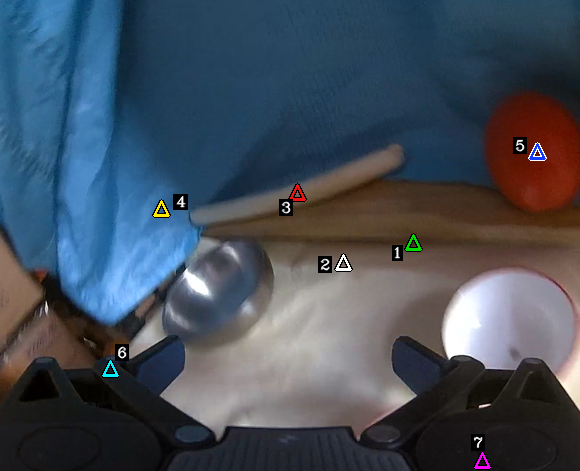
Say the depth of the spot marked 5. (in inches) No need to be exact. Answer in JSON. {"value_in": 5}
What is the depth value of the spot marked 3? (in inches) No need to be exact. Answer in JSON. {"value_in": 11}
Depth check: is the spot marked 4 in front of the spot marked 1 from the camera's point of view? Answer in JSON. {"value": false}
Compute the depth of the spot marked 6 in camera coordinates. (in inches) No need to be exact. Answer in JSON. {"value_in": 3}
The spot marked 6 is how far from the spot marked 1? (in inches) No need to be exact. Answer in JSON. {"value_in": 10}
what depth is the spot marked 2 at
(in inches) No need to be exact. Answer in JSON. {"value_in": 12}
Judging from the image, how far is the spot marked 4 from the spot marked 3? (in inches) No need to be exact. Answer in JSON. {"value_in": 7}
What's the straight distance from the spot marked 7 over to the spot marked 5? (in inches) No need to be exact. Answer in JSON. {"value_in": 6}
